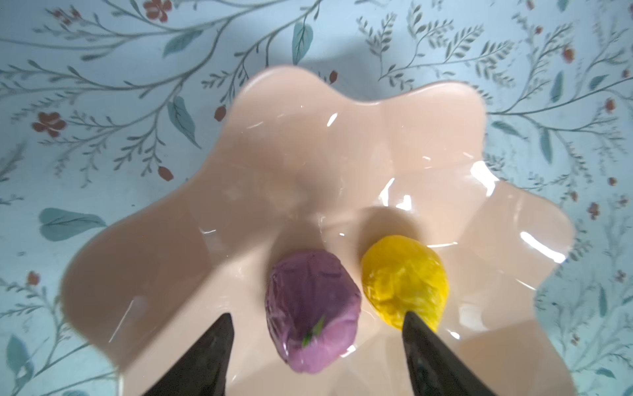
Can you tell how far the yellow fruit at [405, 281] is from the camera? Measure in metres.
0.125 metres

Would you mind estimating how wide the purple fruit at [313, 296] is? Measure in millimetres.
50 millimetres

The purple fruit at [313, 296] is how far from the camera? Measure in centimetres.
11.0 centimetres

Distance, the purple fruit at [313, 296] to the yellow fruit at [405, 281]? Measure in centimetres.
5.4 centimetres

